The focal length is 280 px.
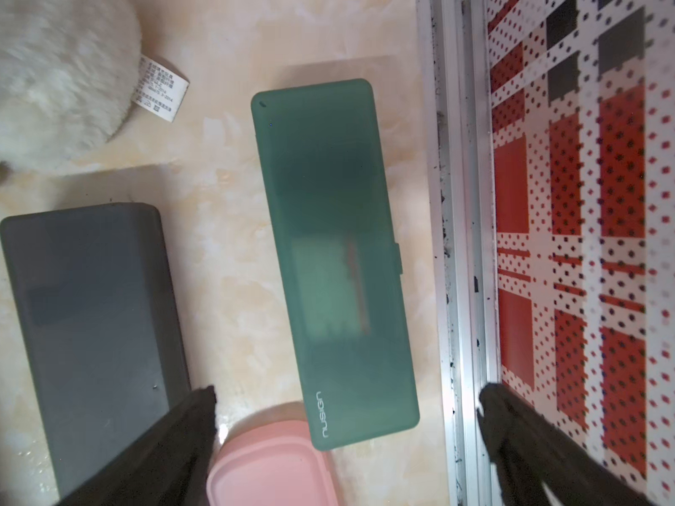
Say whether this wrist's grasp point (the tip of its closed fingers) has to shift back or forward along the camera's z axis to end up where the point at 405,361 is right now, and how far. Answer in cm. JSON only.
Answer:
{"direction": "forward", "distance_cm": 8.2}

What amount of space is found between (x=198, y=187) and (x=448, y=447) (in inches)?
9.68

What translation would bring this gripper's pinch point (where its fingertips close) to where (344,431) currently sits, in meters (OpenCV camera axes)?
(0.001, 0.054, 0.082)

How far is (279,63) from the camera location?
182mm

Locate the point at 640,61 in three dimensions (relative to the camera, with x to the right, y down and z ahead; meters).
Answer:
(0.142, -0.084, 0.127)

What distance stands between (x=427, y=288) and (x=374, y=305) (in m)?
0.049

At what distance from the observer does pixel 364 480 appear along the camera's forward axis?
0.680 feet

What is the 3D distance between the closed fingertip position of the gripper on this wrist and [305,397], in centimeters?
9.0

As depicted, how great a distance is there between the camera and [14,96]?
12.1cm

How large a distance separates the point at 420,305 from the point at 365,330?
0.050m

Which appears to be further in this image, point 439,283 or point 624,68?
point 439,283

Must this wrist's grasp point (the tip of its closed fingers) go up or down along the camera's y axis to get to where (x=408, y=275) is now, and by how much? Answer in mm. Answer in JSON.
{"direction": "up", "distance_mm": 35}

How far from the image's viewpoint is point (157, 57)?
6.88 inches

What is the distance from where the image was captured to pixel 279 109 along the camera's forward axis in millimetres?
160

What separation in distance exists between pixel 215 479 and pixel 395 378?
0.142 metres

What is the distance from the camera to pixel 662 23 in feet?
0.386

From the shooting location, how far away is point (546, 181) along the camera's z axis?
18.9cm

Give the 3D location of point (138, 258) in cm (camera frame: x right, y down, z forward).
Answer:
(-11.0, 0.3, 16.0)

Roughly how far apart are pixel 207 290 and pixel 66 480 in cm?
12.1

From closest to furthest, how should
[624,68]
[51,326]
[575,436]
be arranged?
[624,68] → [51,326] → [575,436]

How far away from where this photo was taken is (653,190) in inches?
5.01

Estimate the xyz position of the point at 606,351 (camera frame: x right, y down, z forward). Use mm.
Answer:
(154, 53, 158)

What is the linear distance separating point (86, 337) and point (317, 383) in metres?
0.131

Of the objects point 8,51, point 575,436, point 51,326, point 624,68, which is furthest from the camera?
point 575,436

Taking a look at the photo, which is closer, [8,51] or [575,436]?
[8,51]

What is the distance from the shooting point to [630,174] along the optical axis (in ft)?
0.448
